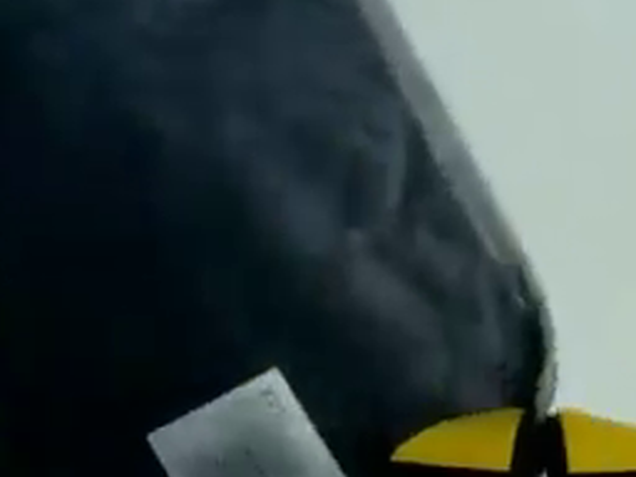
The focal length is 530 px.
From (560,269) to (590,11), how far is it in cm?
9.9

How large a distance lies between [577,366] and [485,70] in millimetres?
88

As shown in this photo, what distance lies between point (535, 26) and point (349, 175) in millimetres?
85

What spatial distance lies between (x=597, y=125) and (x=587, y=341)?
2.69 inches

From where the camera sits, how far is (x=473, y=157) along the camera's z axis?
0.134 metres

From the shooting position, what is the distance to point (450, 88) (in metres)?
0.139

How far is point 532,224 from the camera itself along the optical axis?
13.1cm

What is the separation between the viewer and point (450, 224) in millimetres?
126

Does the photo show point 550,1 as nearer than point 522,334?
No

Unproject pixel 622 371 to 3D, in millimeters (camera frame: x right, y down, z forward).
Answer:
(79, 39, 122)

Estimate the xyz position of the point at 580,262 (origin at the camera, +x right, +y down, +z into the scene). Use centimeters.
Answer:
(7.0, 0.8, 13.0)

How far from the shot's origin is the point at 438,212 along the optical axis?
0.127m

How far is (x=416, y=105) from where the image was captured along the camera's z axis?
135 mm

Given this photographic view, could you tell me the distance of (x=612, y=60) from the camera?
151mm

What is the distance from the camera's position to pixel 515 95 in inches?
5.58

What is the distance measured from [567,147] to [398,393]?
0.086m

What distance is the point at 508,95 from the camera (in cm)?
14.1

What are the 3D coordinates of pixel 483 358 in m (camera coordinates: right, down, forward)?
(0.037, 0.029, 0.118)

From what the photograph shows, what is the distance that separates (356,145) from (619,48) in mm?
107
